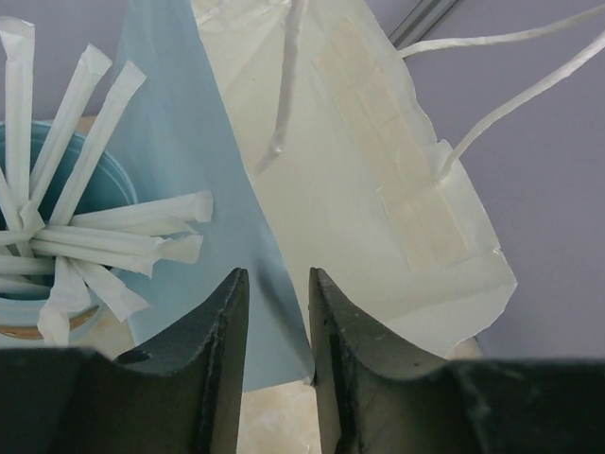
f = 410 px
I'd like to know which is nearer the camera: pixel (133,76) or pixel (516,134).
Answer:
pixel (133,76)
Any idea how far the straw cup at (12,307) is from pixel (3,245)? No need to be exact.
Answer:
43 millimeters
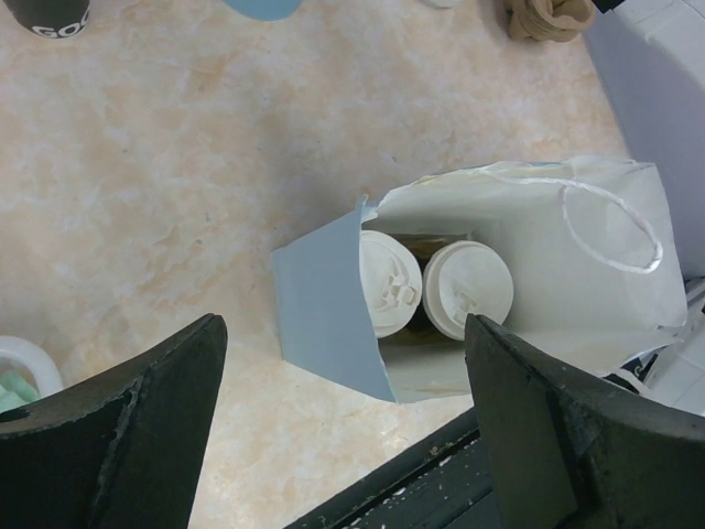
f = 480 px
I'd like to know which is nearer the camera: pixel (602,440) or the open light blue paper bag at (321,309).
Answer:
pixel (602,440)
Any idea how far the open light blue paper bag at (321,309) is from pixel (431,305)? No need to be exact.
Answer:
121 millimeters
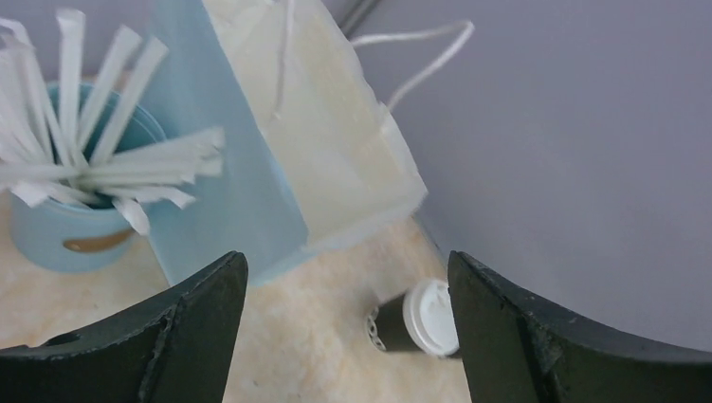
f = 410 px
I'd like to know which is nearer the camera: pixel (541,90) or pixel (316,22).
Answer:
pixel (316,22)
Any idea how far pixel (320,344) is from the lidded cup at (416,317)? No need to be exact.
Answer:
128 millimeters
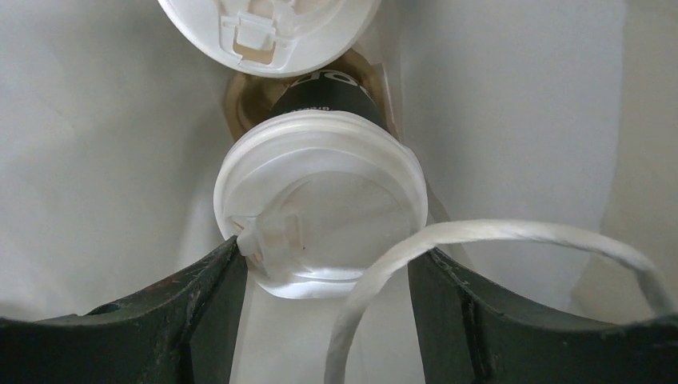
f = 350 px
I'd like to know which is nearer the camera: the takeout coffee at (320,184) or pixel (464,291).
Answer:
pixel (464,291)
Any idea how far pixel (585,338) is from the takeout coffee at (320,184)? No need to be exact.
Answer:
85 millimeters
